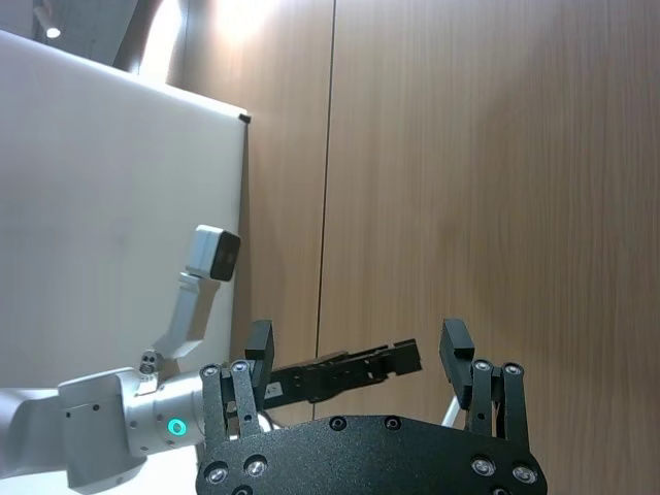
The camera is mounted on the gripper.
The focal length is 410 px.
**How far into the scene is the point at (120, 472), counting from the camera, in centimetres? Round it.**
Roughly 31 centimetres.

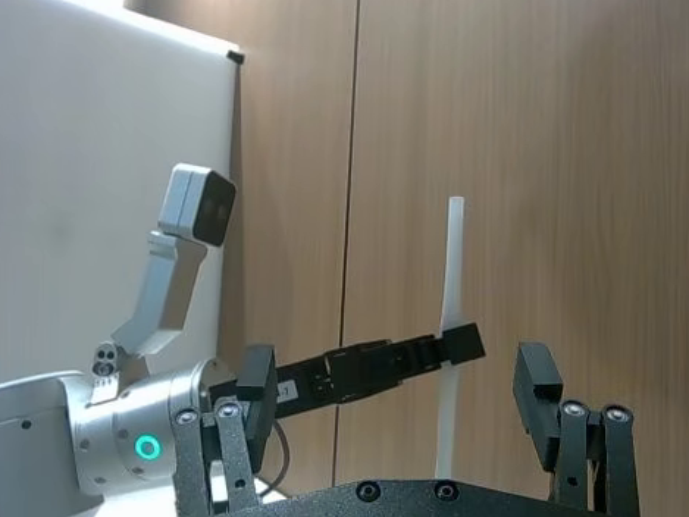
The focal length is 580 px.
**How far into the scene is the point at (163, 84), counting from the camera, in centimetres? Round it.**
Roughly 90 centimetres.

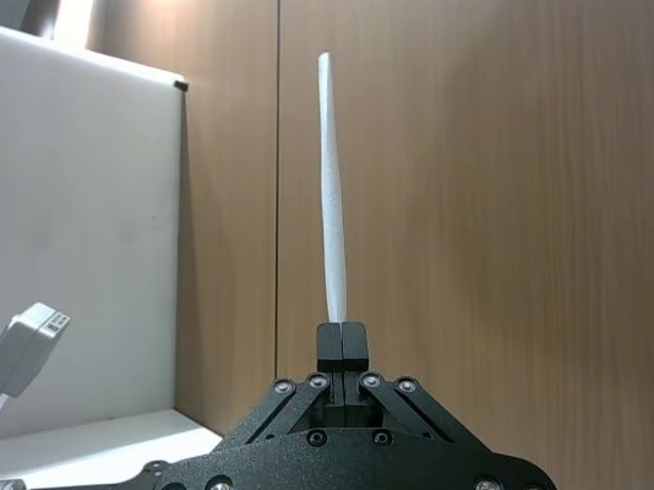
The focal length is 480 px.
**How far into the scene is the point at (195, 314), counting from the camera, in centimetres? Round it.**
Roughly 85 centimetres.

